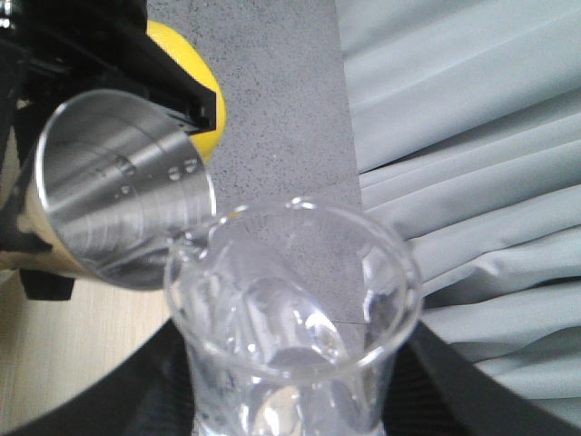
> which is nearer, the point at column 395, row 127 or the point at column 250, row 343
The point at column 250, row 343.
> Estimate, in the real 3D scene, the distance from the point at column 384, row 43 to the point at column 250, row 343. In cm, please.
Approx. 62.6 centimetres.
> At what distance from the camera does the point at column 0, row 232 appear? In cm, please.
Approx. 10.8 centimetres.
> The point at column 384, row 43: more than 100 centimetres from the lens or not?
No.
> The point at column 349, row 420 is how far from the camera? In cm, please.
Approx. 9.5 centimetres.
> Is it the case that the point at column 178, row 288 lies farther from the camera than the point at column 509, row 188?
No.
